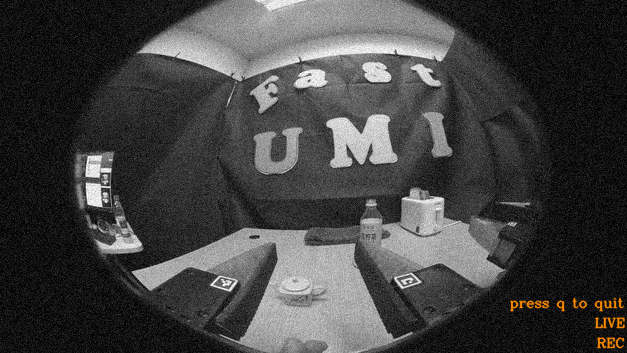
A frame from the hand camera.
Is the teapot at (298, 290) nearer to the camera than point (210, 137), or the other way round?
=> the teapot at (298, 290)
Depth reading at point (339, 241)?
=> 21.8 in
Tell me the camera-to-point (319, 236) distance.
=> 23.3 in
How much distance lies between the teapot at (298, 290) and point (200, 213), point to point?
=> 33.6 in
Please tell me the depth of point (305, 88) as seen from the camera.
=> 34.2 in
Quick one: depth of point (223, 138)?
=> 36.1 in
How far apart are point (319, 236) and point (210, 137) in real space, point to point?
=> 37.8 in
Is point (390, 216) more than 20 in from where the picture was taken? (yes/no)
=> yes
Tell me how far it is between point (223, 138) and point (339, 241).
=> 39.4 in
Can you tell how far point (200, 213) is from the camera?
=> 29.2 in
